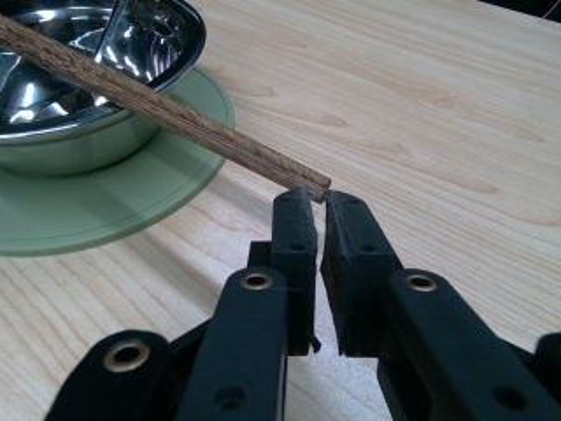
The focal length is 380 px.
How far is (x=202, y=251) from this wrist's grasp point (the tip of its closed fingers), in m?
0.060

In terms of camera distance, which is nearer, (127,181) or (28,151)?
(28,151)

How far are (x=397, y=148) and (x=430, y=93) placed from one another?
0.203 ft

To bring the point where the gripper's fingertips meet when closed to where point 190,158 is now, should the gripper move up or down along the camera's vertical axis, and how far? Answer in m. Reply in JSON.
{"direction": "up", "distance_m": 0.033}

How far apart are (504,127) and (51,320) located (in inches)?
9.49

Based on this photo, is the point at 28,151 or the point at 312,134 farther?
the point at 312,134

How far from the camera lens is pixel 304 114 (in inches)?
8.55

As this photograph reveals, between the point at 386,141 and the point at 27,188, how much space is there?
0.175 m

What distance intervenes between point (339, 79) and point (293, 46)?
5.0 centimetres

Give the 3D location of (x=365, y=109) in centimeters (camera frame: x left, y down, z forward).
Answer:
(-5.0, -5.9, 22.3)

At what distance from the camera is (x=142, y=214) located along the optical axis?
0.161 meters

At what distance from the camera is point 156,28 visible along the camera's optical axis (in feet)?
0.635

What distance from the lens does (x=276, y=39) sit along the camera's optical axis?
0.275 meters

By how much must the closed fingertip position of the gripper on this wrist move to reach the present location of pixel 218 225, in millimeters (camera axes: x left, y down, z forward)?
(37, -2, 51)

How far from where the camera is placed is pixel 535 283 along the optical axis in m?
0.150

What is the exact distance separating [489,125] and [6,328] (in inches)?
9.80

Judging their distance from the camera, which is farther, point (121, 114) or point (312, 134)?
point (312, 134)

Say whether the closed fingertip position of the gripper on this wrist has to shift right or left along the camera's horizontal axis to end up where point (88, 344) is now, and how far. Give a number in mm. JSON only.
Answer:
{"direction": "left", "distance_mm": 76}

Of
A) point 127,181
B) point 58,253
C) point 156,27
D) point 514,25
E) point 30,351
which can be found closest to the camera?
point 30,351

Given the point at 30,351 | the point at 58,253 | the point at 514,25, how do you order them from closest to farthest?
1. the point at 30,351
2. the point at 58,253
3. the point at 514,25

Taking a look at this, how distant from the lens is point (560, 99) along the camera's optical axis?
0.237m

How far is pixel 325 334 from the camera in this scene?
13.0 cm

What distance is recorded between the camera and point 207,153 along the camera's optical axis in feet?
0.614

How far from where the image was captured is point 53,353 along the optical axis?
12.7 cm

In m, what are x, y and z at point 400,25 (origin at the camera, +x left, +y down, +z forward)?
(-0.094, -0.145, 0.296)

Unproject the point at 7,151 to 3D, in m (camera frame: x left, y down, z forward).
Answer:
(0.101, -0.022, 0.140)

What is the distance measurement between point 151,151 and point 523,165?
0.189m
